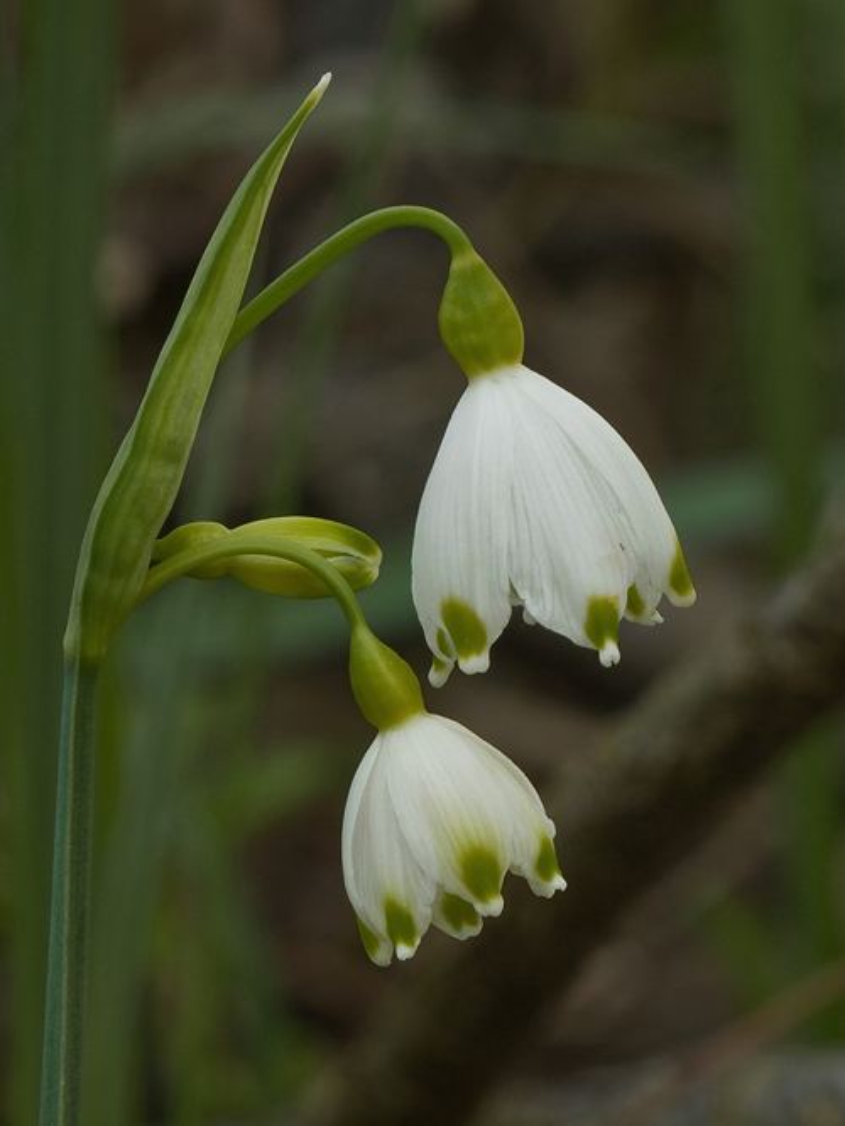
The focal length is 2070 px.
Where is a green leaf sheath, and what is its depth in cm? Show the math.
Location: (171, 415)
Edge pixels: (75, 653), (323, 80)
Span in pixels = sqrt((323 - 75)^2 + (653 - 80)^2) = 624 px
Physical span: about 3.8 cm
Depth = focal length * physical span / span in pixels = 2070 * 3.8 / 624 = 12.6 cm
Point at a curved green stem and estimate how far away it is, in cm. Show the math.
Location: (335, 254)
Edge pixels: (223, 345), (438, 212)
Span in pixels = sqrt((438 - 223)^2 + (345 - 212)^2) = 253 px
Physical span: about 1.5 cm
Depth = focal length * physical span / span in pixels = 2070 * 1.5 / 253 = 12.3 cm
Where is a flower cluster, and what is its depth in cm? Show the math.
Location: (470, 573)
Edge pixels: (409, 954), (506, 295)
Span in pixels = sqrt((506 - 409)^2 + (954 - 295)^2) = 666 px
Physical span: about 4.1 cm
Depth = focal length * physical span / span in pixels = 2070 * 4.1 / 666 = 12.7 cm
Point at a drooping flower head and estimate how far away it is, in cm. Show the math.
Location: (534, 514)
Edge pixels: (460, 295), (602, 663)
Span in pixels = sqrt((602 - 460)^2 + (663 - 295)^2) = 394 px
Physical span: about 2.4 cm
Depth = focal length * physical span / span in pixels = 2070 * 2.4 / 394 = 12.6 cm
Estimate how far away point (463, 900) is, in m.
0.13
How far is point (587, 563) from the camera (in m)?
0.12
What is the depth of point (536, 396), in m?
0.13
